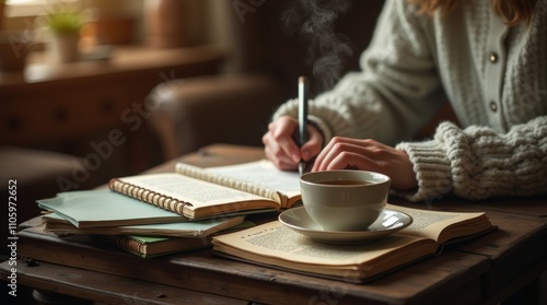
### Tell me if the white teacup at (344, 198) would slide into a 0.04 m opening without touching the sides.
No.

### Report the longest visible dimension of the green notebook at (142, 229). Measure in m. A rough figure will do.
It's about 0.2 m long.

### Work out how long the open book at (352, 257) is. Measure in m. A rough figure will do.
0.3 m.

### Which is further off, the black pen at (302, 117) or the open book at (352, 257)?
the black pen

